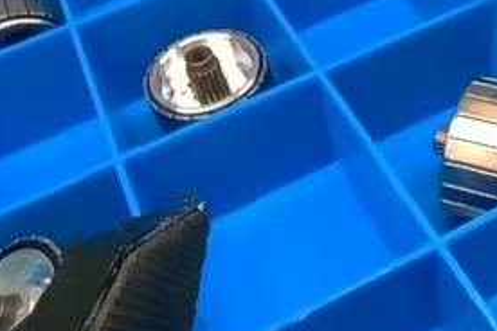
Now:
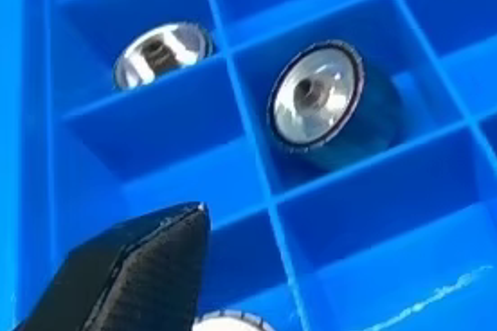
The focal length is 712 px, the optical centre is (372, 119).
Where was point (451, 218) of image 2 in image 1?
out of view
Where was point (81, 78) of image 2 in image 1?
out of view
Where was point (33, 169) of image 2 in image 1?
out of view
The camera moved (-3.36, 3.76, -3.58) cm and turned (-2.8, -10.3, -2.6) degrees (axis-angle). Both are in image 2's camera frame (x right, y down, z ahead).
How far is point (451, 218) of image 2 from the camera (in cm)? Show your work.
Same point in image 1: out of view, so can't triangulate
Depth by eye ~ 19.4 cm
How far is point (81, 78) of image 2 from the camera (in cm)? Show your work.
Same point in image 1: out of view, so can't triangulate
Depth by eye ~ 22.9 cm
